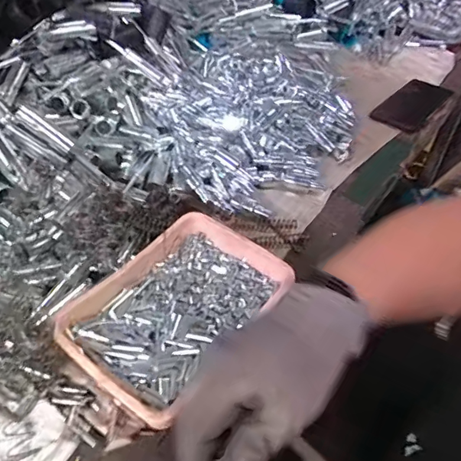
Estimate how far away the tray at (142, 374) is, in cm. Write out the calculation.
Edges: (234, 231), (98, 386)
Real span ≈ 19.4 cm
Span in pixels = √((234 − 98)² + (386 − 231)²) = 206 px
Focal length ≈ 470 px
Depth = focal length × real span ÷ span in pixels = 470 × 19.4 ÷ 206 = 44.3 cm
